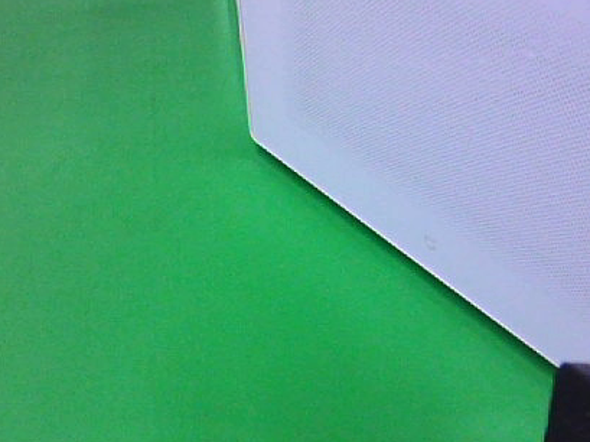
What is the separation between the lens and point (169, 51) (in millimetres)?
655

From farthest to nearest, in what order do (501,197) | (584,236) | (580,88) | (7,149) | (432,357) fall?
(7,149), (432,357), (501,197), (584,236), (580,88)

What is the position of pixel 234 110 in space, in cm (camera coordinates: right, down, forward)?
(-5.1, -9.2, 59.3)

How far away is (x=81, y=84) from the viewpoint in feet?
2.062

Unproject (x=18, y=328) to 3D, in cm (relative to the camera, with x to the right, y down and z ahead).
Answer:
(-17.8, 6.9, 45.3)

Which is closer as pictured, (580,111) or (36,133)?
(580,111)

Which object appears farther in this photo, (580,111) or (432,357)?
(432,357)

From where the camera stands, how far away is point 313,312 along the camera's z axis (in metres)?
0.452

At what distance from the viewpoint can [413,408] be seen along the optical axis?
1.328ft

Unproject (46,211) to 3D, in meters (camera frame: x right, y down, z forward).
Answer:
(-0.184, -0.007, 0.523)

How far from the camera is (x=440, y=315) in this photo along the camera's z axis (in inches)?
17.58

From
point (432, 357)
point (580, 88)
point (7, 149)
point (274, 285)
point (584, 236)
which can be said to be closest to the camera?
point (580, 88)

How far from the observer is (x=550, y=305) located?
38.8cm

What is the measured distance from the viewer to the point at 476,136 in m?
0.365

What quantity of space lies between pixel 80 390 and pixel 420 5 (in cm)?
28.8

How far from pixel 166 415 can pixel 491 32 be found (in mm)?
267

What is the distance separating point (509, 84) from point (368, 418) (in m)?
0.195

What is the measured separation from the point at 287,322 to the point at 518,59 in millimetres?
212

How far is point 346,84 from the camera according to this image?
0.424 m

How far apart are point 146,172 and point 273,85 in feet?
0.423

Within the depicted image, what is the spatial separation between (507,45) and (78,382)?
30.2 cm

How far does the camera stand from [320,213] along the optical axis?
51.1 centimetres
